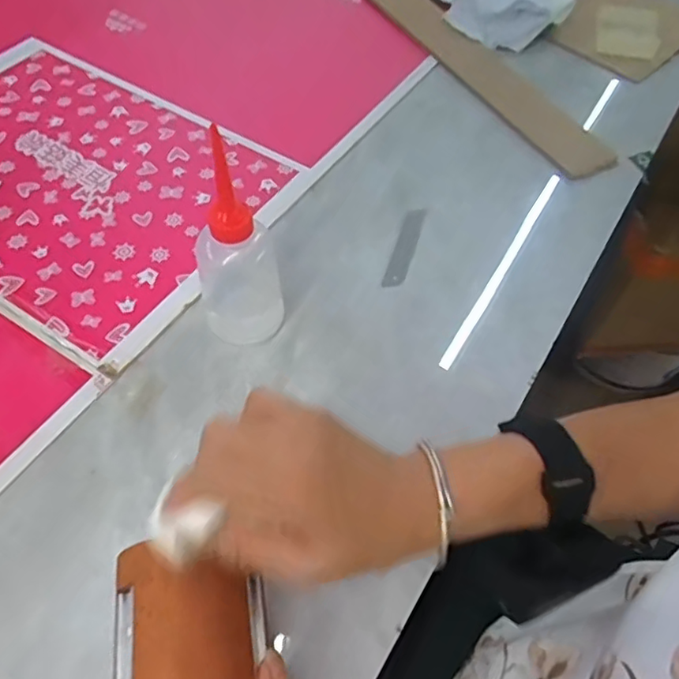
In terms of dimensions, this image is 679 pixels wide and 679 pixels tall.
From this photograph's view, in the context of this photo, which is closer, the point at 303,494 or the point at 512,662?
the point at 303,494

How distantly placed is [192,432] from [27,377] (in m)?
0.139

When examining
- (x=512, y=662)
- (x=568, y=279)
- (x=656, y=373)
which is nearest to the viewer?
(x=512, y=662)

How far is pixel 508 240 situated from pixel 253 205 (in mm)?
249

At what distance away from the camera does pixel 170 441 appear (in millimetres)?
423

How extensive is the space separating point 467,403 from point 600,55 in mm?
564

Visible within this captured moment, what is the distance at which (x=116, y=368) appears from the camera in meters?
0.450

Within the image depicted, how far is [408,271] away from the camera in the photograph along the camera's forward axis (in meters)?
0.531

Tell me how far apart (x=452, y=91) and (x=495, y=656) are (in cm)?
58.2

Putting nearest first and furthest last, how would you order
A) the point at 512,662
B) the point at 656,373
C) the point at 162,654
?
1. the point at 162,654
2. the point at 512,662
3. the point at 656,373

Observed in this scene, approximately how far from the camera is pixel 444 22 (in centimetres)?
75.6

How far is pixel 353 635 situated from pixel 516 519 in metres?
0.139

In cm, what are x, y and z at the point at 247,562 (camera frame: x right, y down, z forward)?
(-4.1, 10.0, 26.2)

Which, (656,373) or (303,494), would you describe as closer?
(303,494)

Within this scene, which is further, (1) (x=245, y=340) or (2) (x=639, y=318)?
(2) (x=639, y=318)

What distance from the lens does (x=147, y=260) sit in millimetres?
514

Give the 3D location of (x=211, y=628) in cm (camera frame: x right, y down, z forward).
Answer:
(-6.3, 14.2, 28.8)

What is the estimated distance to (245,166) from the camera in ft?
1.927

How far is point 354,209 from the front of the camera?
0.567 m

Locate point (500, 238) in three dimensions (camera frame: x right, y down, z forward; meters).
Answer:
(0.157, -0.098, 0.568)

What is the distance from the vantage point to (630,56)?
2.438 feet

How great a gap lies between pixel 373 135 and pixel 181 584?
0.495 metres

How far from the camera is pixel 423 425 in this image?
43.3cm
